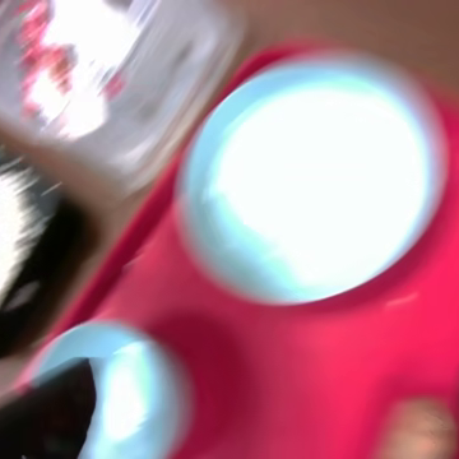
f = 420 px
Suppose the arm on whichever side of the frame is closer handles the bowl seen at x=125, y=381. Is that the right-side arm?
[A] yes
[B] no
B
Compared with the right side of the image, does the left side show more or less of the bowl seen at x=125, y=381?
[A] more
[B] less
A
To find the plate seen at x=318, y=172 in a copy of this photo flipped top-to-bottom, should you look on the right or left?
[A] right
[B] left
A
